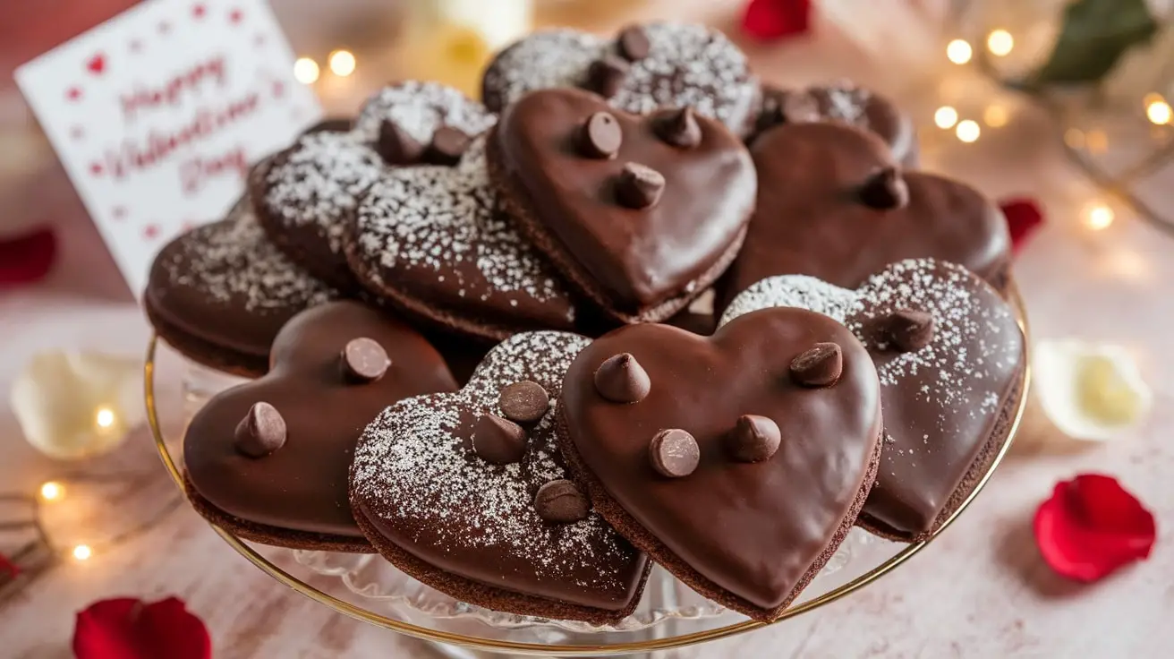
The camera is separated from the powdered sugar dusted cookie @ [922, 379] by 38.9 centimetres.
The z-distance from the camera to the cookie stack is 40.2 centimetres.
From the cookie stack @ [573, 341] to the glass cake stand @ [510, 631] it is 7.3 centimetres.
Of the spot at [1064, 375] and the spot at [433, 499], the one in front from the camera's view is the spot at [433, 499].
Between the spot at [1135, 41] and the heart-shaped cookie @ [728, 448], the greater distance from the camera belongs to the spot at [1135, 41].
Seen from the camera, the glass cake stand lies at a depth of 40.1 centimetres.
